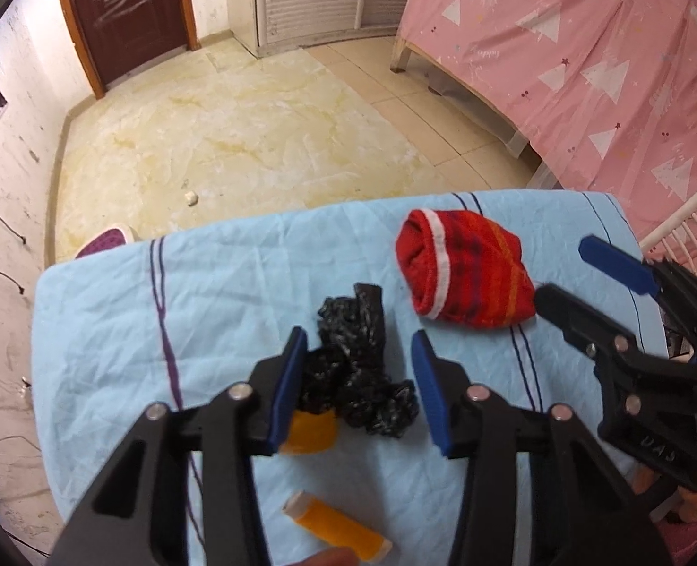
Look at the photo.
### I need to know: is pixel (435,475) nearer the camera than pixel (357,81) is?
yes

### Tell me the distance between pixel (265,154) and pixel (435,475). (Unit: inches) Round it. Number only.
49

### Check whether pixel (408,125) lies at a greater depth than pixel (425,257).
yes

